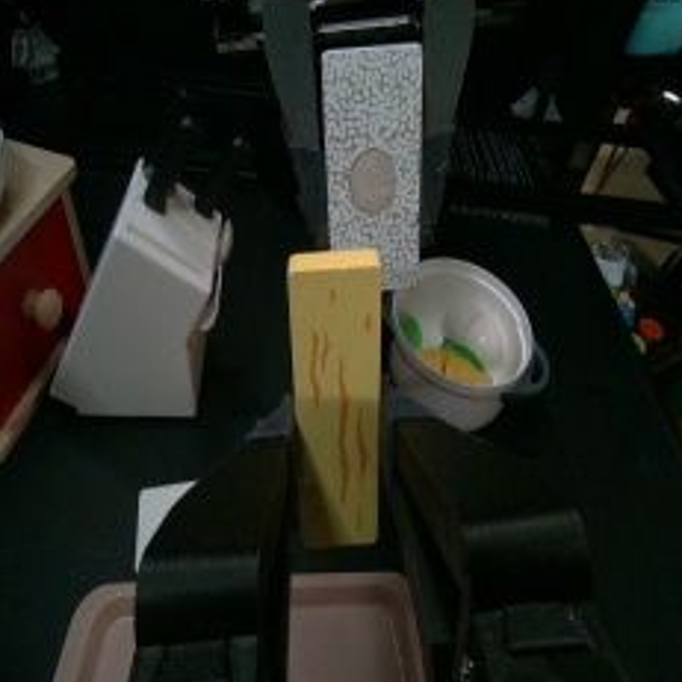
When you look at this photo, can you tell me which of the two, the white knife block at (152, 290) or point (479, 349), is positioned farther away from the camera that took it? -> Between the white knife block at (152, 290) and point (479, 349), the object deeper in the scene is point (479, 349).
When you look at this photo, can you tell me which of the two, point (28, 609) or point (656, 462), is positioned farther away from the camera that took it? -> Between point (28, 609) and point (656, 462), the object deeper in the scene is point (656, 462).
When you look at this photo, can you tell me which of the two, point (122, 169) or point (187, 450), is positioned farther away from the camera that took it? -> Between point (122, 169) and point (187, 450), the object deeper in the scene is point (122, 169).
Would point (16, 205) be more than 5 inches from the camera in this shot? -> yes
What depth would a depth sensor at the camera report for point (45, 538) (inches)? -> The camera sees point (45, 538) at a depth of 12.0 inches.
I'd like to know the distance between point (479, 349) and the white knife block at (152, 290). Report lengths in inches. -> The Euclidean distance from point (479, 349) to the white knife block at (152, 290) measures 10.6 inches.
Straight-line distance, point (16, 205) to point (656, 462) (inches)? -> The segment joining point (16, 205) and point (656, 462) has a length of 20.3 inches.
